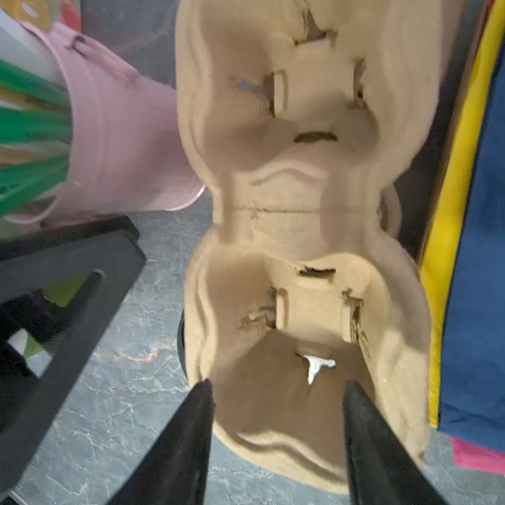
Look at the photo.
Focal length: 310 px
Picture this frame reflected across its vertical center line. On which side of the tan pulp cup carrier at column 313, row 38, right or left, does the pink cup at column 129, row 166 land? right
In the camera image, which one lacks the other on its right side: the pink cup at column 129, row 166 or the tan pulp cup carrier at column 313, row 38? the tan pulp cup carrier
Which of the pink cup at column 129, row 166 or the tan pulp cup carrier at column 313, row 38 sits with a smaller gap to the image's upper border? the tan pulp cup carrier
